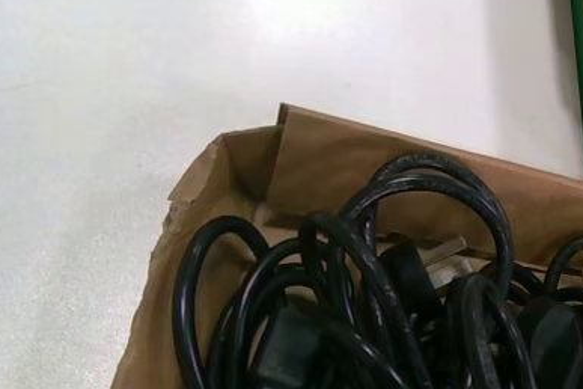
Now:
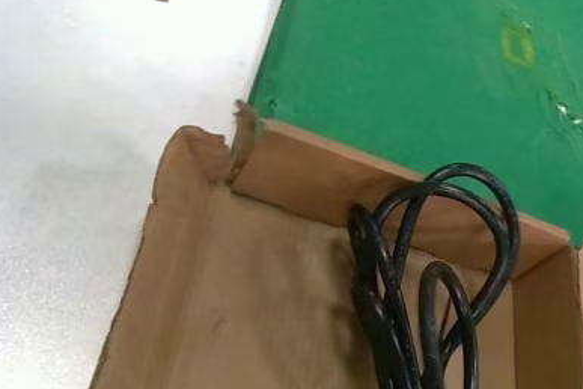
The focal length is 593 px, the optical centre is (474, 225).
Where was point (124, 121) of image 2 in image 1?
out of view
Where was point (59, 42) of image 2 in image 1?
out of view
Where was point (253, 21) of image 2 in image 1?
out of view
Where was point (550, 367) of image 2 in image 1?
out of view
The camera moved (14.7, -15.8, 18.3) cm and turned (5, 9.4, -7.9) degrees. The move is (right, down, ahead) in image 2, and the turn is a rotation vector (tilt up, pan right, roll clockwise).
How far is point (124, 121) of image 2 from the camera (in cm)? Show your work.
In image 1: out of view, so can't triangulate
Depth by eye ≈ 27.6 cm
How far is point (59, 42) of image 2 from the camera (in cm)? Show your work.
In image 1: out of view, so can't triangulate
Depth by eye ≈ 27.6 cm
